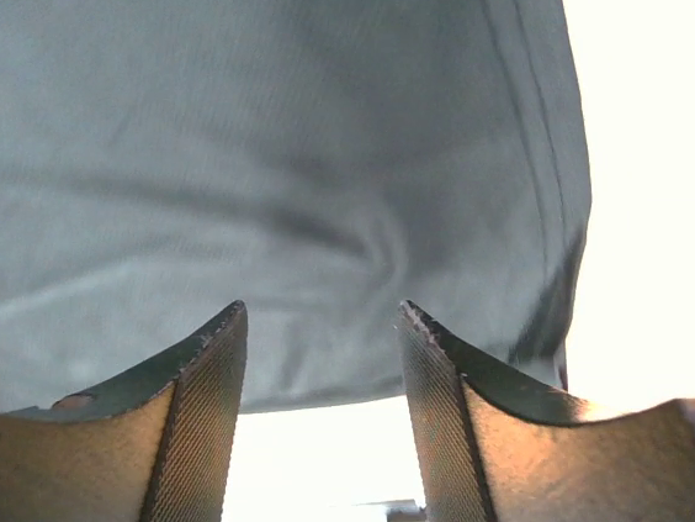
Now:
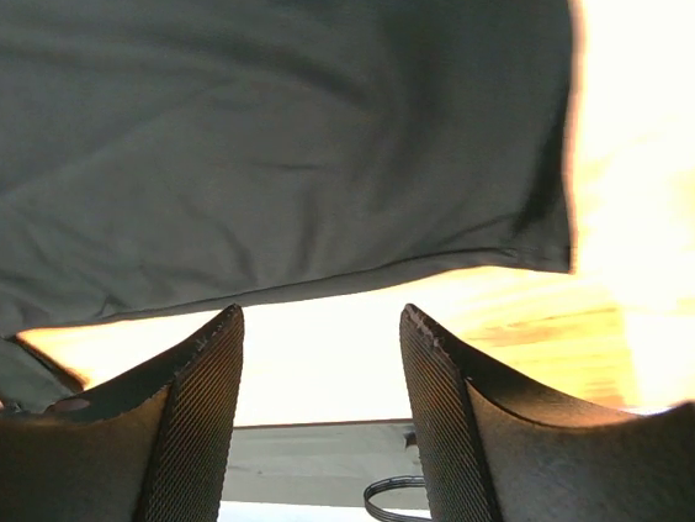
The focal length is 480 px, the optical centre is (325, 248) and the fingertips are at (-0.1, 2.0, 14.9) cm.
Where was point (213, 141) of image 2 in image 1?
[189, 279]
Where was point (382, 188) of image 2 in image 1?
[371, 328]
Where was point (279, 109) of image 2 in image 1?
[266, 255]
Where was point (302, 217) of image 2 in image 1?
[287, 344]
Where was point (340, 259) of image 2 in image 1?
[327, 378]
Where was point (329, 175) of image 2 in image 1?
[317, 315]
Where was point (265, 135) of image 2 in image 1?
[249, 276]
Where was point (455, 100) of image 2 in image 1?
[458, 252]
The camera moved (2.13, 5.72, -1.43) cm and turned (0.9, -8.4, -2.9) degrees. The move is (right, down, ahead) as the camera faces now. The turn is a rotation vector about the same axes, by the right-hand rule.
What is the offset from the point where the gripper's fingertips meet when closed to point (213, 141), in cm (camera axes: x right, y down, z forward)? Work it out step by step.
Match in image 1: (189, 279)
Lens distortion: small
With the camera's turn undone = (189, 279) rotated by (-0.9, 8.4, 2.9) degrees = (261, 281)
Parallax in y = 281 - 141 = 140 px
Pixels from centre = 281 - 248 = 33 px
Depth = (focal length * move down - pixels from centre * move ahead) / parallax = (480 * 5.72 - 33 * (-1.43)) / 140 = (2745.6 - (-47.19)) / 140 = 2792.79 / 140 = 19.9 cm
Right of the camera = (x - centre x) * depth / focal length = (213 - 325) * 19.9 / 480 = -4.6 cm
Down from the camera = (y - centre y) * depth / focal length = (141 - 248) * 19.9 / 480 = -4.4 cm
Offset = (right, down, depth) - fingertips = (-4.6, -4.4, 19.9) - (-0.1, 2.0, 14.9) = (-4.5, -6.4, 5.0) cm
Between the fingers? no
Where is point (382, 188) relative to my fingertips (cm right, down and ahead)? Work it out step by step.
Match in image 1: (371, 328)
Lens distortion: small
With the camera's turn undone = (371, 328) rotated by (-0.9, 8.4, 2.9) degrees = (439, 342)
Parallax in y = 342 - 188 = 154 px
Pixels from centre = 342 - 248 = 94 px
Depth = (focal length * move down - pixels from centre * move ahead) / parallax = (480 * 5.72 - 94 * (-1.43)) / 154 = (2745.6 - (-134.42)) / 154 = 2880.02 / 154 = 18.7 cm
Right of the camera = (x - centre x) * depth / focal length = (382 - 325) * 18.7 / 480 = 2.2 cm
Down from the camera = (y - centre y) * depth / focal length = (188 - 248) * 18.7 / 480 = -2.3 cm
Offset = (right, down, depth) - fingertips = (2.2, -2.3, 18.7) - (-0.1, 2.0, 14.9) = (2.3, -4.3, 3.8) cm
Between the fingers? no
